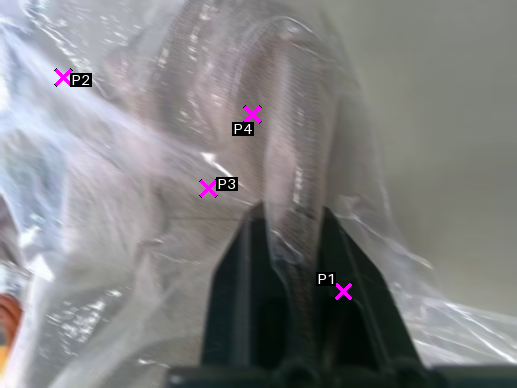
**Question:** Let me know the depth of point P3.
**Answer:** about 4.7 inches

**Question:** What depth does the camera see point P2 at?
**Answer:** about 5.7 inches

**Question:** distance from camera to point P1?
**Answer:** about 2.4 inches

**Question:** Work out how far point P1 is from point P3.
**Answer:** about 2.8 inches

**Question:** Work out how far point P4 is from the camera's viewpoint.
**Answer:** about 4.0 inches

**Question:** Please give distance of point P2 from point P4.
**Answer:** about 4.0 inches

